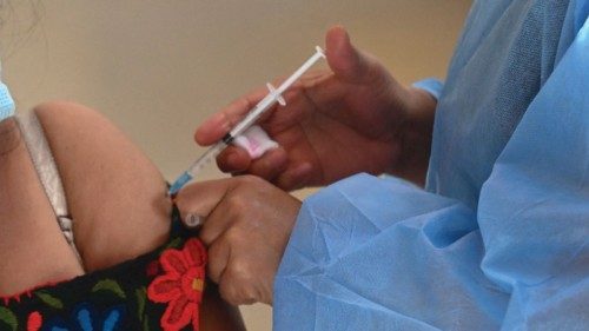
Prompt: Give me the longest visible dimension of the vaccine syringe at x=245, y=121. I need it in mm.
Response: approx. 125 millimetres

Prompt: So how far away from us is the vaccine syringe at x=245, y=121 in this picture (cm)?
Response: approx. 73.3 centimetres

